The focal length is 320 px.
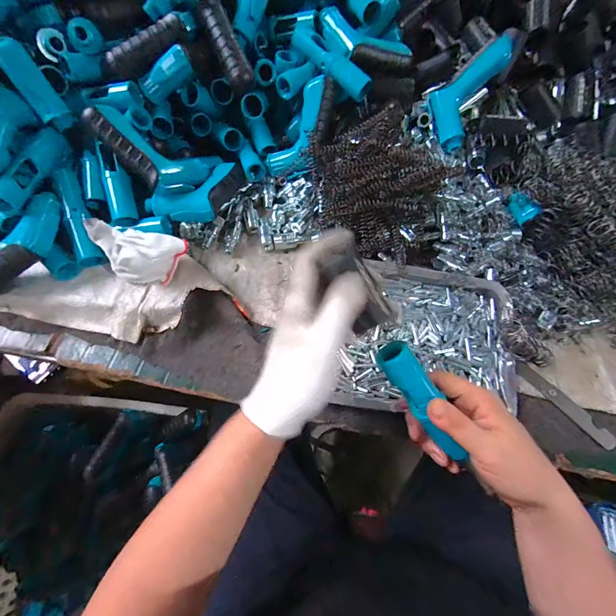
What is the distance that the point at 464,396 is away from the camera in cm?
27.7

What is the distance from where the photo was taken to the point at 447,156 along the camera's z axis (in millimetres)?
477

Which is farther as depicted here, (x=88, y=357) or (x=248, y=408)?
(x=88, y=357)

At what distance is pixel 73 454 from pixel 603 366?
0.792 meters

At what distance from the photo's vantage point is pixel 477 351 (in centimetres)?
38.8

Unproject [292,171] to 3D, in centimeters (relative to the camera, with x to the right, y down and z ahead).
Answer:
(-2.3, -19.8, 46.1)

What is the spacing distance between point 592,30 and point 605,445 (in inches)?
21.60

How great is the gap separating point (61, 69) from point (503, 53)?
55.5 centimetres

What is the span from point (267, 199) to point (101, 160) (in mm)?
215

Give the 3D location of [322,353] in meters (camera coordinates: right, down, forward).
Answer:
(0.010, 0.032, 0.221)

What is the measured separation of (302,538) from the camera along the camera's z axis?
1.493ft

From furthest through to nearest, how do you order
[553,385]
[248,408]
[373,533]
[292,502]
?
[373,533]
[292,502]
[553,385]
[248,408]

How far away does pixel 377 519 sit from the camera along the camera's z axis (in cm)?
54.7

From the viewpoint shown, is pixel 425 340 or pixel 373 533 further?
pixel 373 533

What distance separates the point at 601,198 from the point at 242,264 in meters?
0.449

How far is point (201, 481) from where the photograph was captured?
238mm

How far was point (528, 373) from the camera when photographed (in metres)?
0.398

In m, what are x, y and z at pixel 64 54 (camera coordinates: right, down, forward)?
(-0.290, -0.301, 0.377)

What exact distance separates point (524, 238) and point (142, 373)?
1.731 ft

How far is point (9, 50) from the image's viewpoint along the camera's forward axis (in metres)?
0.333

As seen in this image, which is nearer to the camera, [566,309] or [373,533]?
[566,309]

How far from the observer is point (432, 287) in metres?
0.412

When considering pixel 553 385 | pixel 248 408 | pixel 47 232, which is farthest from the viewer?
pixel 553 385
